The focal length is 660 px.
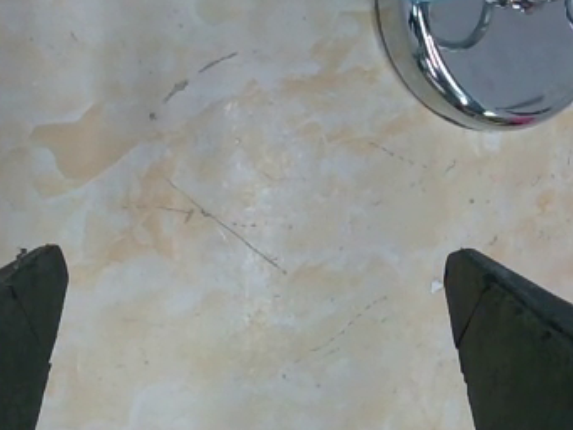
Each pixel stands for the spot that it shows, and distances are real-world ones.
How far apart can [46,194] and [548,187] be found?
275 mm

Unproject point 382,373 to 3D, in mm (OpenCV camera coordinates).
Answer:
(50, 84, 355)

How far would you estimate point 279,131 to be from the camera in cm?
30.4

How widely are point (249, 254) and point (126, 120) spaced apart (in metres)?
0.085

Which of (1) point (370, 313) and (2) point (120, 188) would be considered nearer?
(2) point (120, 188)

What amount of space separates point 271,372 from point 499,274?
0.214m

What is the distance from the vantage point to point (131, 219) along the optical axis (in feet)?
0.925

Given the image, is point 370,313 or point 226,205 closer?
point 226,205

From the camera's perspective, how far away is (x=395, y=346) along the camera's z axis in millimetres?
355

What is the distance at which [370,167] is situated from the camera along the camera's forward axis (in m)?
0.328

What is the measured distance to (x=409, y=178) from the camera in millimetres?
340

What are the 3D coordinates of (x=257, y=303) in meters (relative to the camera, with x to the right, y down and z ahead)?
(-0.014, 0.042, 0.315)

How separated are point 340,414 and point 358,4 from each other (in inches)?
8.16

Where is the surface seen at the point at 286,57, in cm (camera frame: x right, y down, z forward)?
(0.0, -7.2, 29.9)

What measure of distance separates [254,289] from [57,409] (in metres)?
0.102

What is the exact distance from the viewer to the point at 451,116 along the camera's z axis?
1.104ft

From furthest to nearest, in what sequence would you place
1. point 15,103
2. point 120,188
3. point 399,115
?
1. point 399,115
2. point 120,188
3. point 15,103

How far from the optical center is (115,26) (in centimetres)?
26.3

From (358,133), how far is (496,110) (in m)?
0.073

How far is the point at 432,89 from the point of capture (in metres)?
0.321

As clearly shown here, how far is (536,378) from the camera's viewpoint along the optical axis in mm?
105

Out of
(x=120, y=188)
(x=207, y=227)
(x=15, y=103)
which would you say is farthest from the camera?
(x=207, y=227)

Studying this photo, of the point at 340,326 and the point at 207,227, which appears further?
the point at 340,326
